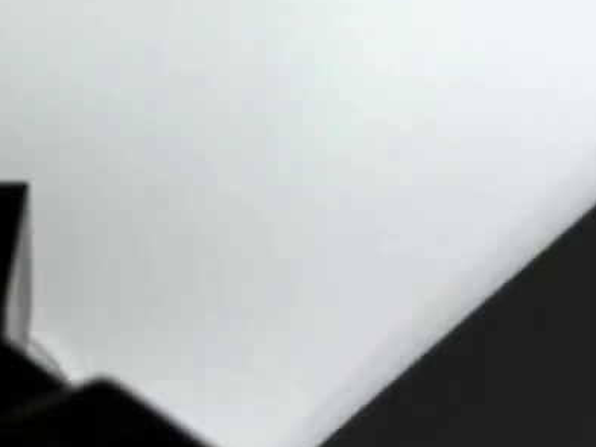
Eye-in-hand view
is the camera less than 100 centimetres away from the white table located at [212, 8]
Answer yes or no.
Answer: yes
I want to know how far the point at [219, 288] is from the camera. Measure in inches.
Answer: 26.4 inches.
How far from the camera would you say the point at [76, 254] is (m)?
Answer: Approximately 0.662 metres.
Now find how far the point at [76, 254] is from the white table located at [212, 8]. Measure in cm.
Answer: Somewhere around 17.3 centimetres.
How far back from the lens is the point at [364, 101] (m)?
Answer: I'd estimate 0.622 metres.
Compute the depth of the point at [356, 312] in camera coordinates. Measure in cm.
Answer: The point at [356, 312] sits about 67.7 centimetres away.
